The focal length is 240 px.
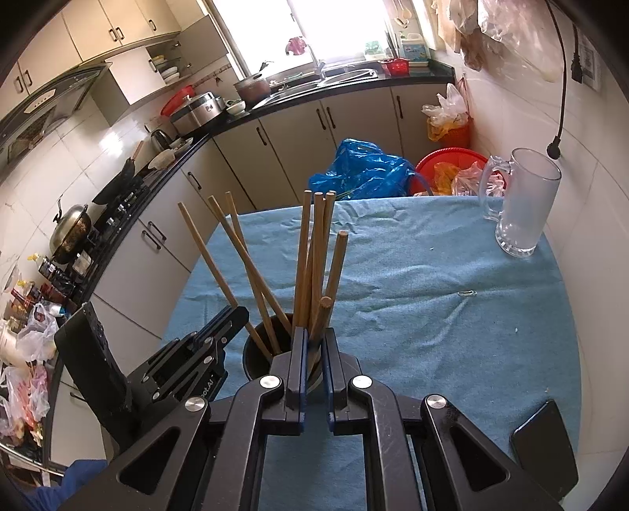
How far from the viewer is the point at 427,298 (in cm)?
29.5

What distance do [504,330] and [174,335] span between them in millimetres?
537

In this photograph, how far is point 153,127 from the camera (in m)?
1.297

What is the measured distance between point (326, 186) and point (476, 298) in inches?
22.85

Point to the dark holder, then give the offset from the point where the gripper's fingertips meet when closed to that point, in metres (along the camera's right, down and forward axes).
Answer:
[256, 354], offset (-0.056, 0.048, 0.102)

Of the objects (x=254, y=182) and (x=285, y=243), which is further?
(x=254, y=182)

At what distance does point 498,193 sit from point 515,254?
393mm

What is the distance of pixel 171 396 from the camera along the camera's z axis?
0.407 feet

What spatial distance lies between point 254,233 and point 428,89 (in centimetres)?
110.6

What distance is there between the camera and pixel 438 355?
0.248m

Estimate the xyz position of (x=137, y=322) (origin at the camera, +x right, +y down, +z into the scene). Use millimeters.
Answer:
(-758, 221, 846)

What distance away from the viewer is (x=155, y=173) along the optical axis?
3.637 ft

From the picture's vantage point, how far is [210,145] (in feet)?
4.157

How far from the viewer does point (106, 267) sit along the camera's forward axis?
714mm

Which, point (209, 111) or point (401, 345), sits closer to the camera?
point (401, 345)

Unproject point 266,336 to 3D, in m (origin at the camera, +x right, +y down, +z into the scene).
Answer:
(-0.045, 0.067, 0.242)

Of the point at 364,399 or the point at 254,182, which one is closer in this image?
the point at 364,399

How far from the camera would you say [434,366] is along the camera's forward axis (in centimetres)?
24.2
